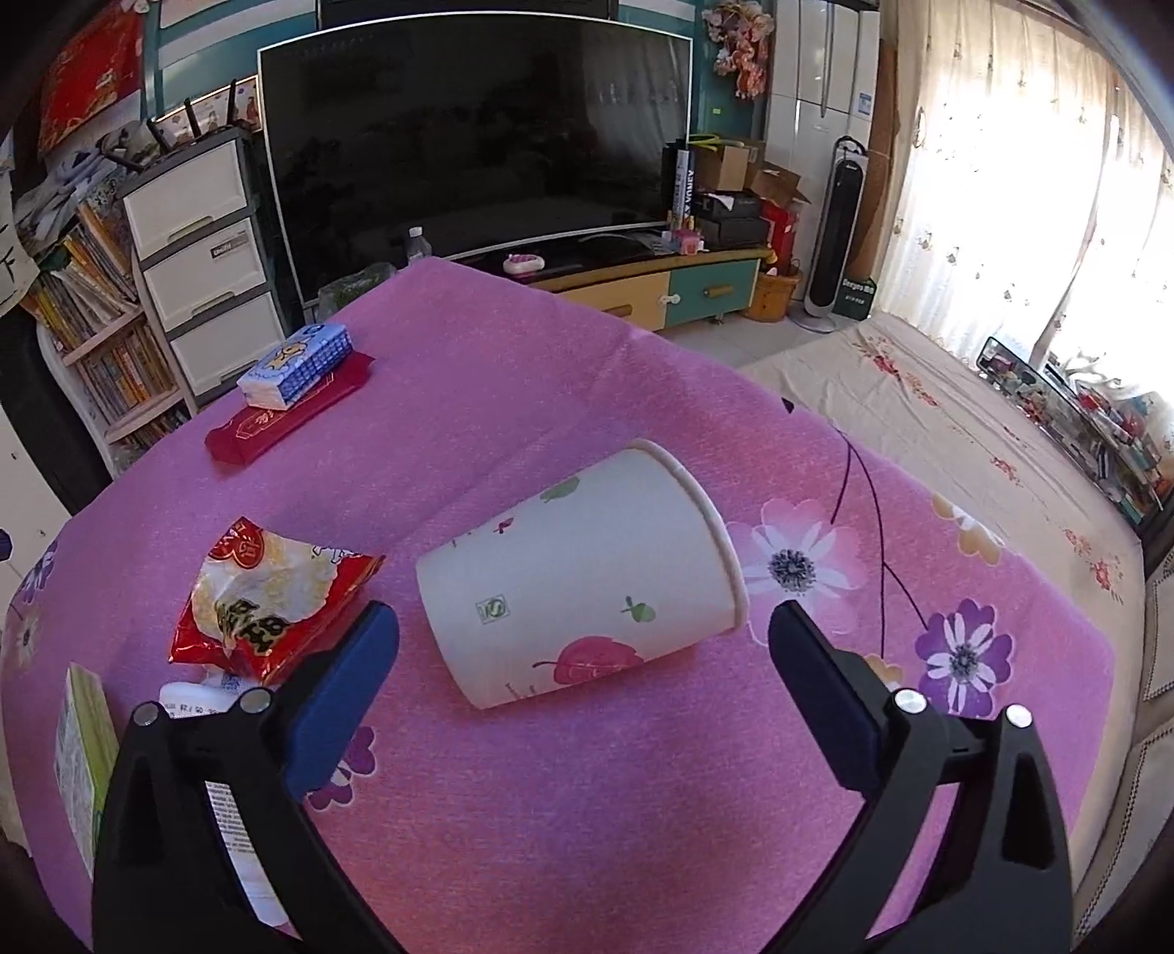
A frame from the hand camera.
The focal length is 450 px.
Query: Let me check the distance from the paper cup seen at (x=588, y=580) to the pink-clothed counter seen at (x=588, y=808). Measure in centimeters. Number only.
Result: 8.0
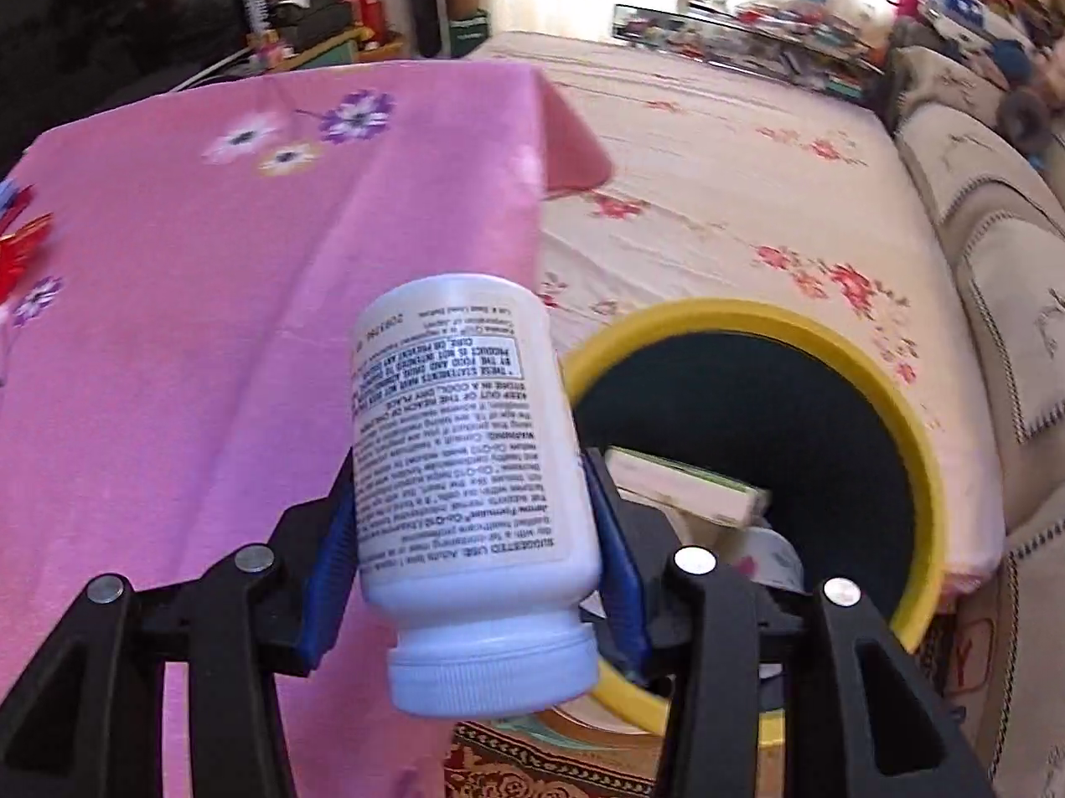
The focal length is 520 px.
Query: Let me check the distance from the pale box seen at (x=688, y=486) to the desk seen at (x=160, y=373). Measure in centimeters. Number only.
Result: 25.2
